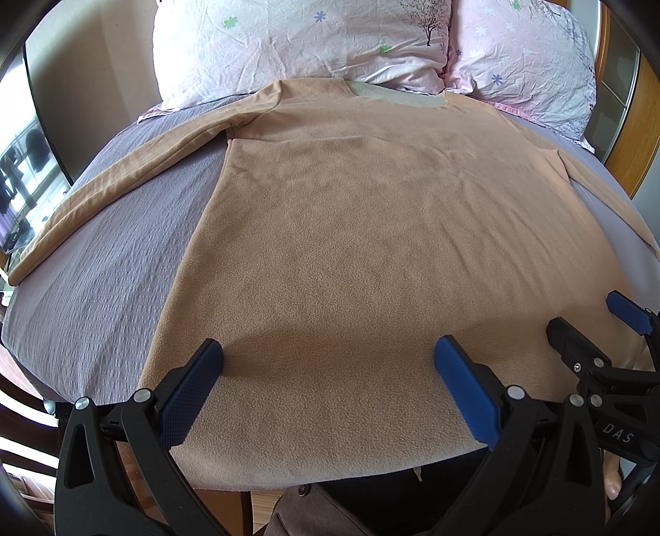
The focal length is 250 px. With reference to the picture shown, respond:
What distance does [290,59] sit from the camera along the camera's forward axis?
0.283m

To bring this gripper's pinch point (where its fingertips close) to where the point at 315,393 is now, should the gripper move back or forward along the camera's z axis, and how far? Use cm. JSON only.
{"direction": "back", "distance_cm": 3.2}

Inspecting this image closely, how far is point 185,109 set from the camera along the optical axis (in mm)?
336

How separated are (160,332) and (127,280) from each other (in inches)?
2.33

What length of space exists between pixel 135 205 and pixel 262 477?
230mm

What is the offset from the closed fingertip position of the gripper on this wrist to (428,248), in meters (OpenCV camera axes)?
(0.060, -0.047, 0.014)

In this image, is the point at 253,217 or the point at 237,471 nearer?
the point at 237,471

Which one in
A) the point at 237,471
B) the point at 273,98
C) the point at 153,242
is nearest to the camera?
the point at 237,471

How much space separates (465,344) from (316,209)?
0.119 metres

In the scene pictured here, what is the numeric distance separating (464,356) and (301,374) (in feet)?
0.224

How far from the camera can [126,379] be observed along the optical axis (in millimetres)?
97

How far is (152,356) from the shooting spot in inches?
3.91

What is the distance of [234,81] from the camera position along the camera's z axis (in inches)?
11.84

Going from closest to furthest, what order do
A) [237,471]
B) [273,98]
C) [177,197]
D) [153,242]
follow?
1. [237,471]
2. [153,242]
3. [177,197]
4. [273,98]

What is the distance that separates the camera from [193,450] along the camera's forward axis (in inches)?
3.09

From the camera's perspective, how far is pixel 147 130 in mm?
295

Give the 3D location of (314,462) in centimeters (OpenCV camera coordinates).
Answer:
(-0.5, 7.8, 8.1)

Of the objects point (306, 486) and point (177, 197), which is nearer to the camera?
point (306, 486)

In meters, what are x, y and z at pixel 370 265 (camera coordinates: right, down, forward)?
(0.023, -0.002, 0.137)

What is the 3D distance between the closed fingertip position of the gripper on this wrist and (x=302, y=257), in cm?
4.4

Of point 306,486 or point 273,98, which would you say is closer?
point 306,486

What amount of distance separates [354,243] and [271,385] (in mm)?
88

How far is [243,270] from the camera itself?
0.133m

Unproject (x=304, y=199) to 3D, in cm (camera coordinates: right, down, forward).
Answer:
(-1.6, -4.7, 16.7)

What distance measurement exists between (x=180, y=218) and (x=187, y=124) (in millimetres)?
216

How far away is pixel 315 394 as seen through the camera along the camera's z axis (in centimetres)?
9.8

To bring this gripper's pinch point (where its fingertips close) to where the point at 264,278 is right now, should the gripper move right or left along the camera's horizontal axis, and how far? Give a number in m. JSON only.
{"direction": "left", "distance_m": 0.033}
